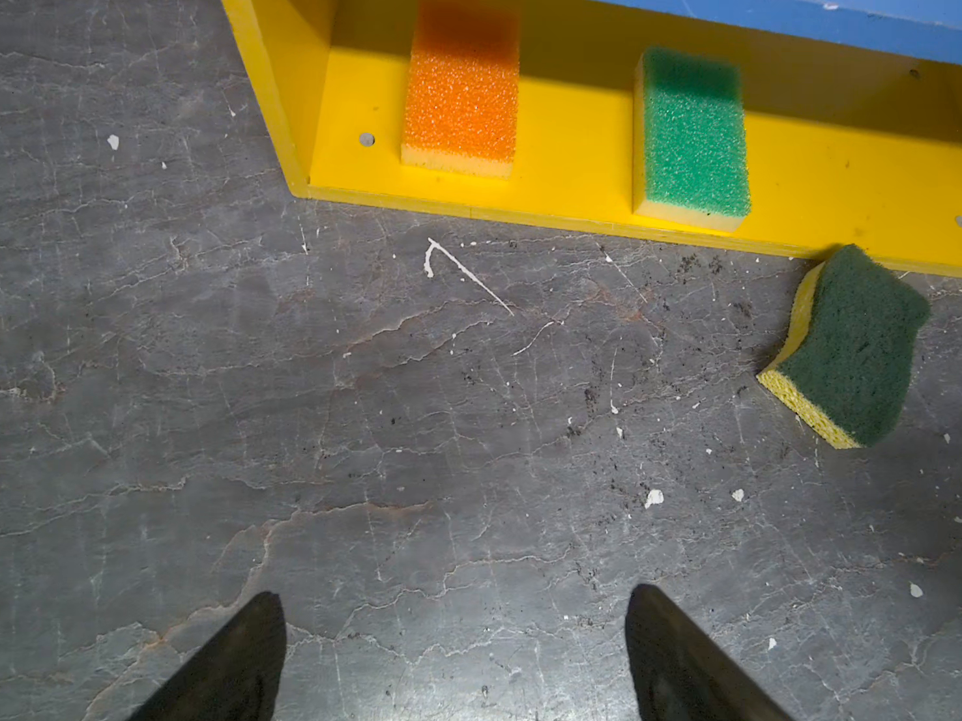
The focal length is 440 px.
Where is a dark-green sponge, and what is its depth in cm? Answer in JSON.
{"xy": [838, 372], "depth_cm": 26.0}
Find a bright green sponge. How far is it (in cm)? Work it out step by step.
Location: (690, 177)
Edges: (691, 225), (693, 57)
Apparent size = sqrt((693 - 691)^2 + (225 - 57)^2) = 168 px
True size: about 11.3 cm
Distance = focal length * true size / apparent size = 440 * 11.3 / 168 = 29.6 cm
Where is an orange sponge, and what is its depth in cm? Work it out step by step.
Location: (465, 50)
Edges: (408, 83), (517, 94)
Apparent size = sqrt((517 - 408)^2 + (94 - 83)^2) = 110 px
True size: about 6.8 cm
Distance = focal length * true size / apparent size = 440 * 6.8 / 110 = 27.2 cm
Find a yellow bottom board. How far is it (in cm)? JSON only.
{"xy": [864, 172], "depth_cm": 31.9}
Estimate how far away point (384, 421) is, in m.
0.24
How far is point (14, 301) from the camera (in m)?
0.24
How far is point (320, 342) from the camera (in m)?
0.25
